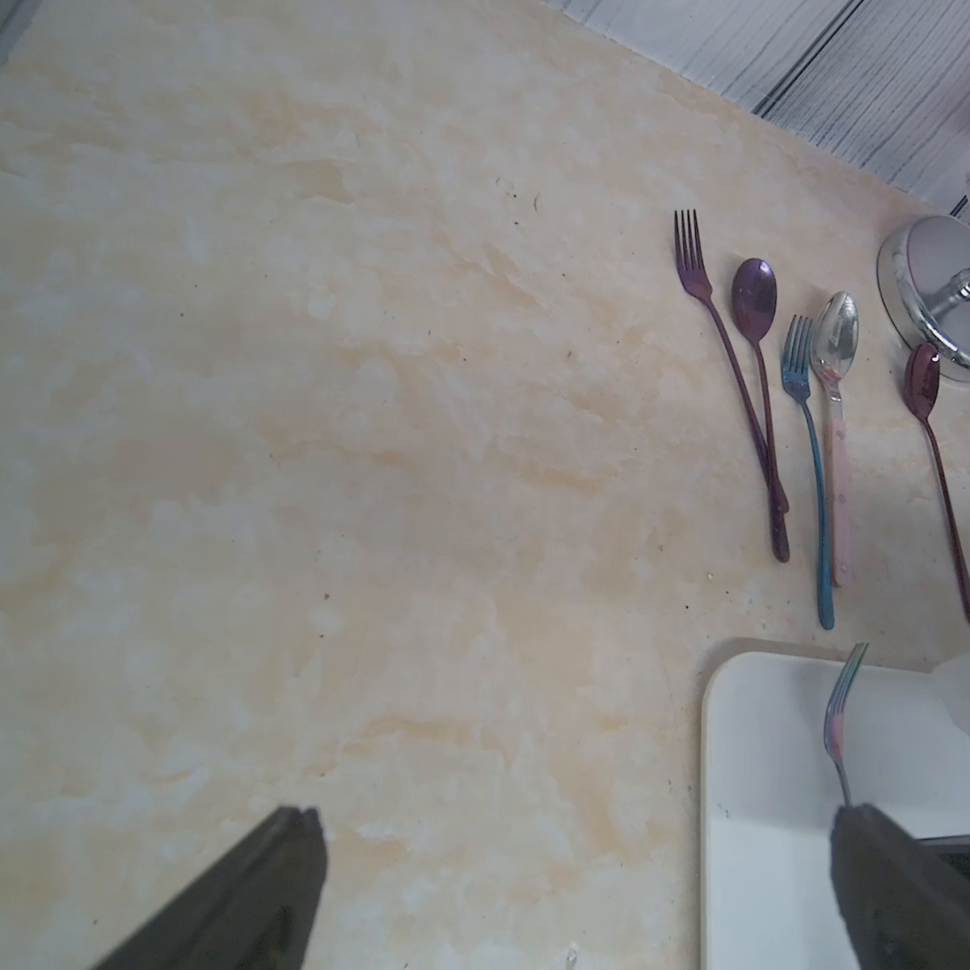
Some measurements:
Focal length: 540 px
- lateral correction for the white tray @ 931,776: right
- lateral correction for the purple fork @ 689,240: right
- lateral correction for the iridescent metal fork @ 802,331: right
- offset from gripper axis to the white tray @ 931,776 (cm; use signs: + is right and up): 23.6, -20.7
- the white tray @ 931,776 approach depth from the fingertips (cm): 16.5
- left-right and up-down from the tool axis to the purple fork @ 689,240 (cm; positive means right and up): 9.8, 6.8
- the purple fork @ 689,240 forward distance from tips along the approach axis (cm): 35.6
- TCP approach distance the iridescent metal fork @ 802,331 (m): 0.348
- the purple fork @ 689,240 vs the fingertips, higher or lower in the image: higher
